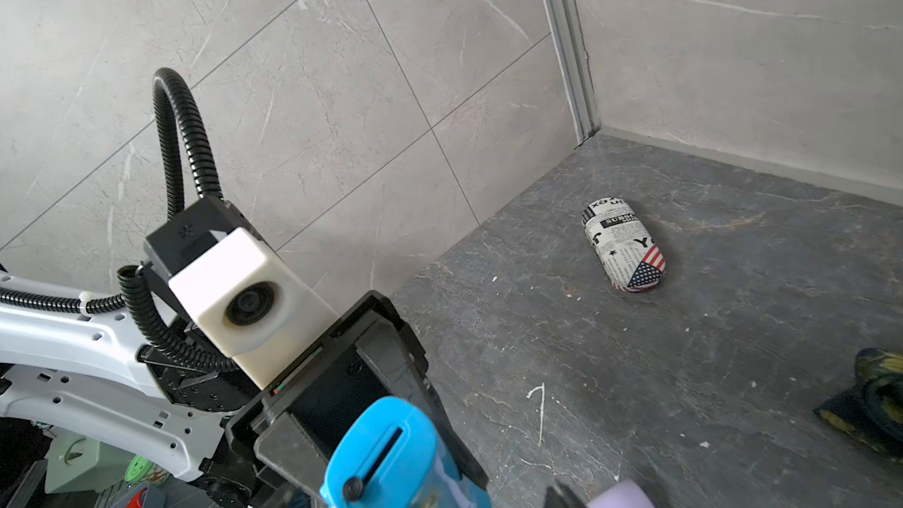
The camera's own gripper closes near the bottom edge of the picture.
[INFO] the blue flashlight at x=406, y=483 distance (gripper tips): 8 mm.
